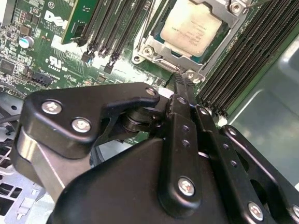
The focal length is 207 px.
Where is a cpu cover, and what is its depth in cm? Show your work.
Location: (152, 41)
Opposite edges: (151, 9), (228, 42)
Apparent size = √((228 − 151)² + (42 − 9)²) = 84 px
Physical size ≈ 7.6 cm
Distance from the camera = focal length × physical size / apparent size = 207 × 7.6 / 84 = 18.7 cm
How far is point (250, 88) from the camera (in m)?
0.212
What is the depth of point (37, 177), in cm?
7.4
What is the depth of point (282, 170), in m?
0.147
